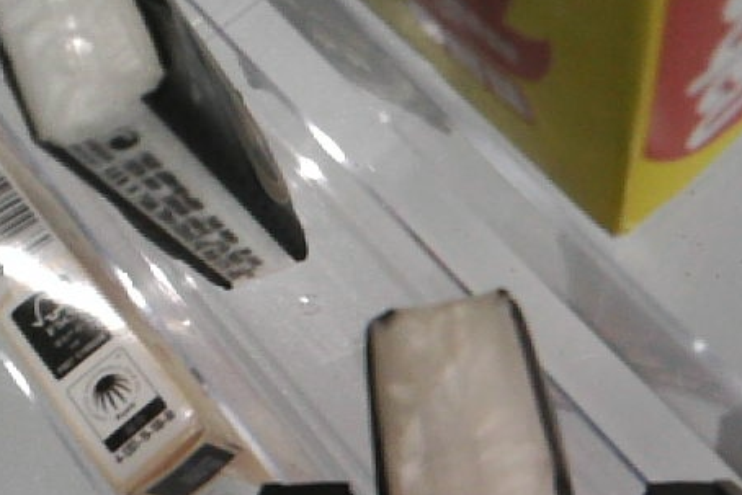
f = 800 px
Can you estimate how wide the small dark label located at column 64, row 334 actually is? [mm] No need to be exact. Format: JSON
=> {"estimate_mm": 13}
